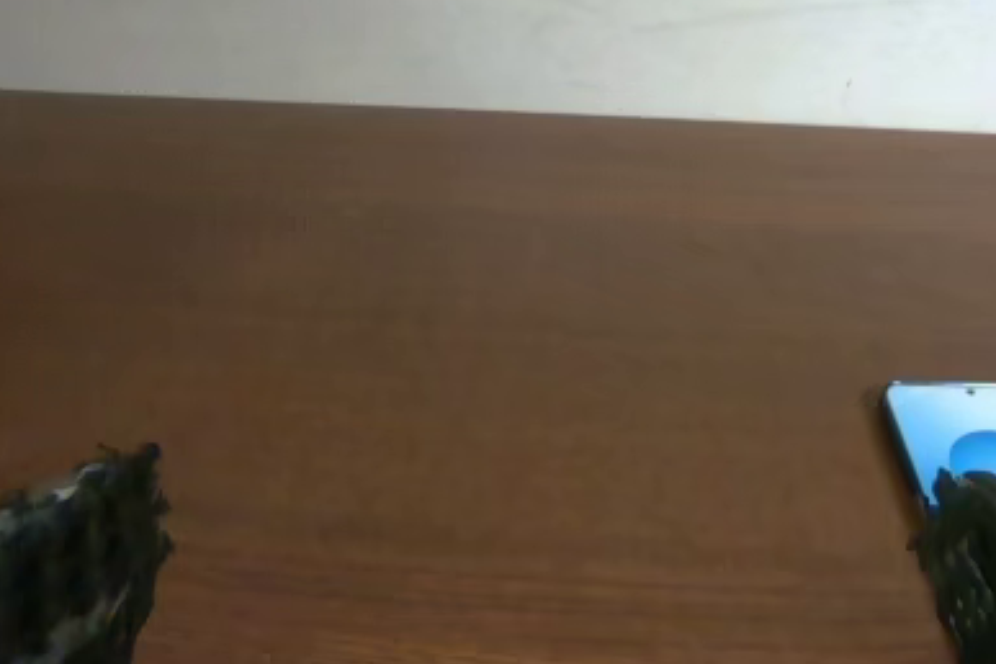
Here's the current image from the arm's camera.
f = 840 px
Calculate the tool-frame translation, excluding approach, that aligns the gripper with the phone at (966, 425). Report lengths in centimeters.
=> right by 16.5 cm, down by 15.4 cm
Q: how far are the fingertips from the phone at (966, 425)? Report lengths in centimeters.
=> 29.8 cm
